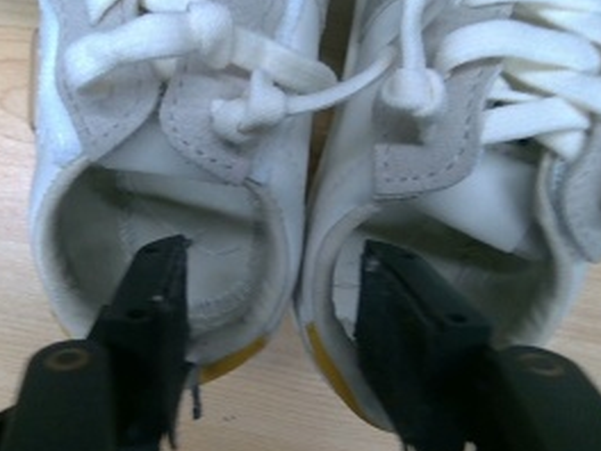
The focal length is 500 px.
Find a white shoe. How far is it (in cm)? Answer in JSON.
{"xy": [178, 69], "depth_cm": 7.0}
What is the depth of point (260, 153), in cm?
7.4
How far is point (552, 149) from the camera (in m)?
0.091
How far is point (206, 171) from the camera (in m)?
0.077
